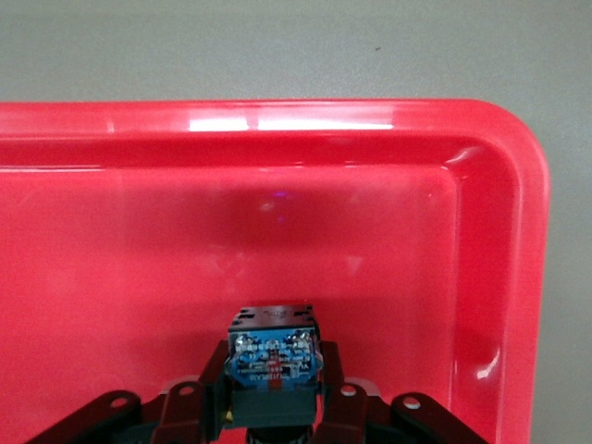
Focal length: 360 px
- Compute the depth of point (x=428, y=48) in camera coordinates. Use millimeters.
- about 159 mm
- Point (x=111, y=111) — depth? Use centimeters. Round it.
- about 13 cm
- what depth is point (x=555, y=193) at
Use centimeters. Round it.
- about 17 cm
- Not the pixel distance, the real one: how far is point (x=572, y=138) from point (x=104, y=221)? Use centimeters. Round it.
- about 22 cm
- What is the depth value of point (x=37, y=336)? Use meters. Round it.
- about 0.17 m
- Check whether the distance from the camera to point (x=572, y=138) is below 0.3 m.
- yes
